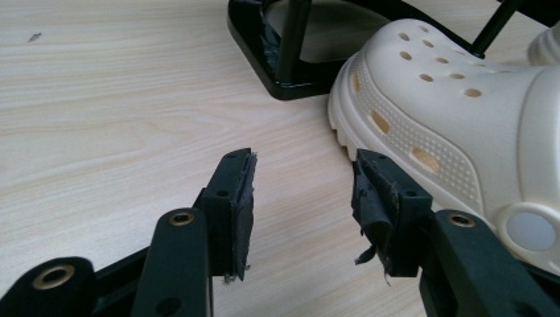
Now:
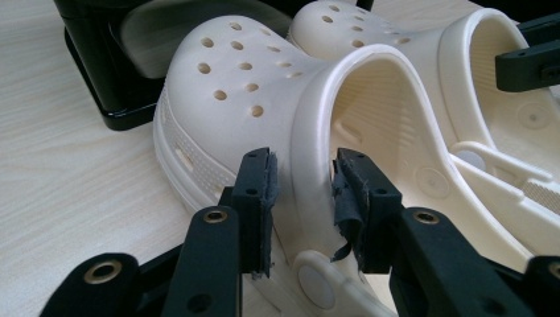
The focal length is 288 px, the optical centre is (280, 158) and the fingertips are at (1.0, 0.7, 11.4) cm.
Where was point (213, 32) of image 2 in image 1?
[406, 29]
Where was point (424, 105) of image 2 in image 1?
out of view
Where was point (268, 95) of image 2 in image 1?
[482, 83]
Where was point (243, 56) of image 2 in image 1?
[436, 52]
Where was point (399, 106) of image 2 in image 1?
out of view
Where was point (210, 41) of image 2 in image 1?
[406, 36]
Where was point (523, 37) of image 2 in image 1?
out of view
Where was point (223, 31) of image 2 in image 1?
[414, 30]
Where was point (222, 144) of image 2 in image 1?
[435, 114]
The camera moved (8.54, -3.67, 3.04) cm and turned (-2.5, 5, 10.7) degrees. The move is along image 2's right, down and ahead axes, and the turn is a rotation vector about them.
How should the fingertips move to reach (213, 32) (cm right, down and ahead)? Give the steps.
In image 1: (406, 29)
Lens distortion: small
Corrected for the turn = (406, 29) rotated by (2.5, -5, -10.7) degrees = (353, -1)
Disparity in x = 353 - 213 = 140 px
Pixels from centre = 353 - 280 = 73 px
Depth = (focal length * move right - pixels from centre * move ahead) / disparity = (288 * 8.54 - 73 * 3.04) / 140 = (2459.52 - 221.92) / 140 = 2237.6 / 140 = 16.0 cm
Right of the camera = (x - centre x) * depth / focal length = (213 - 280) * 16.0 / 288 = -3.7 cm
Down from the camera = (y - centre y) * depth / focal length = (32 - 158) * 16.0 / 288 = -7.0 cm
From the fingertips = (right, down, depth) - fingertips = (-3.7, -7.0, 16.0) - (1.0, 0.7, 11.4) = (-4.7, -7.7, 4.6) cm
If I closed now, would that point be between the fingertips? no
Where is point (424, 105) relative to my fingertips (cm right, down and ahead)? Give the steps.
In image 1: out of view, so can't triangulate
Depth by eye ≈ 12.7 cm
Right of the camera = (x - centre x) * depth / focal length = (424 - 280) * 12.7 / 288 = 6.3 cm
Down from the camera = (y - centre y) * depth / focal length = (105 - 158) * 12.7 / 288 = -2.3 cm
From the fingertips = (right, down, depth) - fingertips = (6.3, -2.3, 12.7) - (1.0, 0.7, 11.4) = (5.3, -3.0, 1.3) cm
If I closed now, would that point be between the fingertips? no
